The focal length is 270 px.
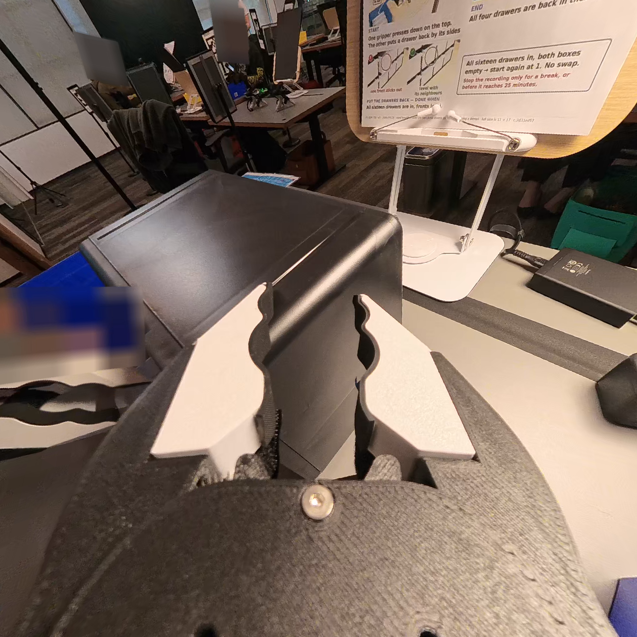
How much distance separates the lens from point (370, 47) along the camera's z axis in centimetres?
35.7

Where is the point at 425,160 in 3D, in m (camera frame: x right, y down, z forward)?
(0.681, -1.008, 1.700)

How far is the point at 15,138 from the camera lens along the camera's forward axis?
4685 mm

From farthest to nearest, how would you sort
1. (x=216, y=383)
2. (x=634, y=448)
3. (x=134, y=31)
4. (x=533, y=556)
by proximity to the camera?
(x=134, y=31), (x=634, y=448), (x=216, y=383), (x=533, y=556)

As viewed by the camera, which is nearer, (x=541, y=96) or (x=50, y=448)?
(x=541, y=96)

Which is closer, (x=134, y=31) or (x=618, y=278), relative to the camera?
(x=618, y=278)

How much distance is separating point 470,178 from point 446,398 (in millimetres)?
2577

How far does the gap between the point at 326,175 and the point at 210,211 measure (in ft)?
8.874

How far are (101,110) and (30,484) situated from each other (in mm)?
4160

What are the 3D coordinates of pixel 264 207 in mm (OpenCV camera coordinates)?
(-44, -91, 219)

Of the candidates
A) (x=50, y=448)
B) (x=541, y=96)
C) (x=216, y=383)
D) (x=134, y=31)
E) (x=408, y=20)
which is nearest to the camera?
(x=216, y=383)

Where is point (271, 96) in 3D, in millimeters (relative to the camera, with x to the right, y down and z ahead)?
(-462, -2205, 2649)

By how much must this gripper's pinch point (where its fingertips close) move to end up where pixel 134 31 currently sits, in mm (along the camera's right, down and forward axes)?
(-2936, -4574, 4123)

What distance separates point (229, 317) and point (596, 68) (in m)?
0.379

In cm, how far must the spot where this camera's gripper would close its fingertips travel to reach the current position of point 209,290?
6.7

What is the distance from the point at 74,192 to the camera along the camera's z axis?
183.11 inches

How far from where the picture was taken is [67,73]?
4898 millimetres

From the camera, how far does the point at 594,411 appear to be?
0.854 ft

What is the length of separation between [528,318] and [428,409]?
35.2 centimetres

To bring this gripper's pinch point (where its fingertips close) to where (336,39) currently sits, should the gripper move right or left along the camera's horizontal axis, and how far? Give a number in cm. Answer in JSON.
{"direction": "right", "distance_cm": 25.4}

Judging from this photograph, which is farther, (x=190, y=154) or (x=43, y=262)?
(x=43, y=262)

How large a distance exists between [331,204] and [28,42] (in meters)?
7.912

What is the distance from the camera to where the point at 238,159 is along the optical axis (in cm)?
219.0

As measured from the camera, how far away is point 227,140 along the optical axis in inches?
111.87

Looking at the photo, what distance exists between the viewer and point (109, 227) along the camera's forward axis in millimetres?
262

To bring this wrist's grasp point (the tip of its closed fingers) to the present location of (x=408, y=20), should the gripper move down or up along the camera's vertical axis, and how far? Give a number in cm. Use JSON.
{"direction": "up", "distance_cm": 33.3}

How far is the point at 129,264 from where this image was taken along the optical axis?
0.207 metres
